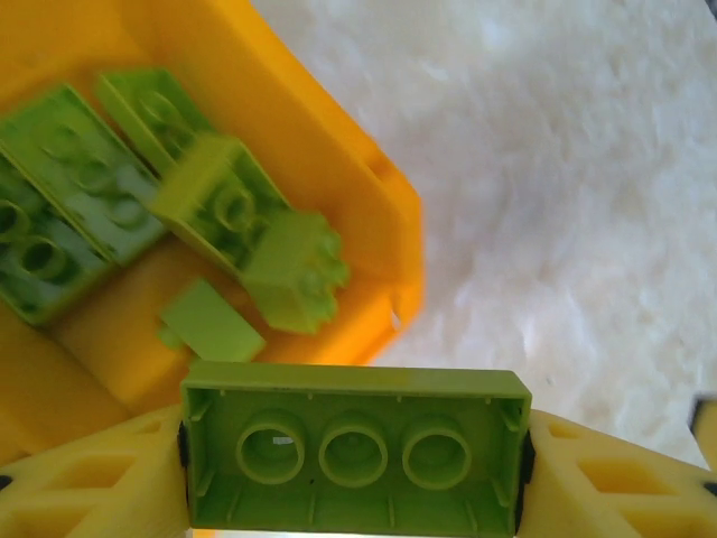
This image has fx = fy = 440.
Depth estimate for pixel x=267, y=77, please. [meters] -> About 0.126 m.
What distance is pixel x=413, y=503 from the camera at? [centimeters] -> About 8.3 cm.
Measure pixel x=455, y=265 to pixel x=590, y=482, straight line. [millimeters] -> About 166 mm.
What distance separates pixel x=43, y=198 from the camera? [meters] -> About 0.150 m.
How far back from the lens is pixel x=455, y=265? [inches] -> About 8.9 in.
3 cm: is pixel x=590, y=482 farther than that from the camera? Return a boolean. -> True
